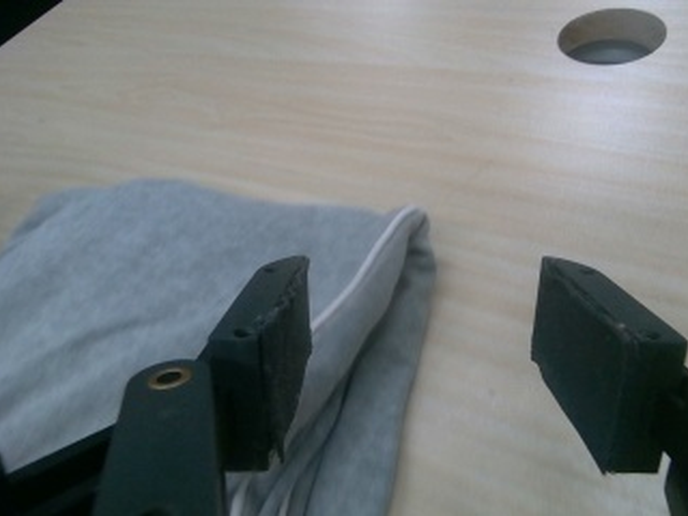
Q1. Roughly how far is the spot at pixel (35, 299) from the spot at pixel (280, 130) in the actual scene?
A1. approximately 147 mm

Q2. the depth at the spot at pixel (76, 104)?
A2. approximately 362 mm

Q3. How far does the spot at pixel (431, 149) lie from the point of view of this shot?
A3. approximately 220 mm

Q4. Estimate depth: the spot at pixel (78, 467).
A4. approximately 65 mm

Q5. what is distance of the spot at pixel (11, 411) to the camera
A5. approximately 199 mm

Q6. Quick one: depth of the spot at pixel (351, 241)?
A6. approximately 195 mm

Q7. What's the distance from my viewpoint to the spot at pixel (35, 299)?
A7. approximately 232 mm

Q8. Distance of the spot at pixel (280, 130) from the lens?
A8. approximately 265 mm

